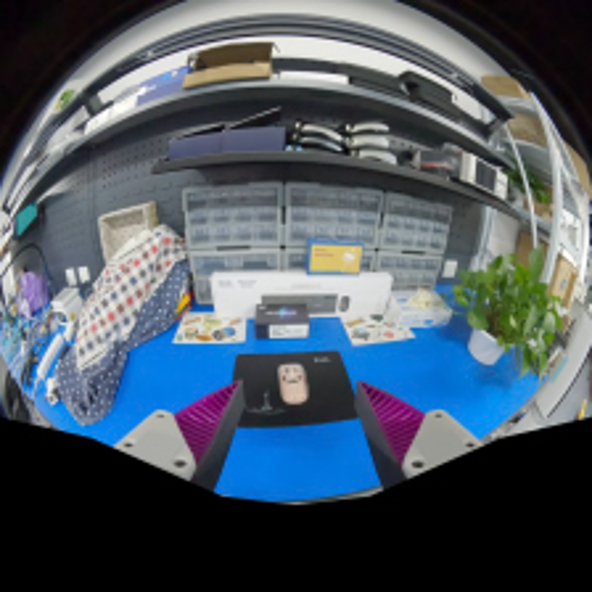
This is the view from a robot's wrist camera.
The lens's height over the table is 16.2 inches.
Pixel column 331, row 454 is 0.0 inches above the table.
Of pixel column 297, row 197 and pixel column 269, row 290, pixel column 269, row 290 is lower.
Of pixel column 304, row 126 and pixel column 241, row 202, pixel column 241, row 202 is lower.
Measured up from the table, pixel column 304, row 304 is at 2.1 inches.
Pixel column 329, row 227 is 10.4 inches above the table.
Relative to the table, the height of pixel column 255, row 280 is 5.0 inches.
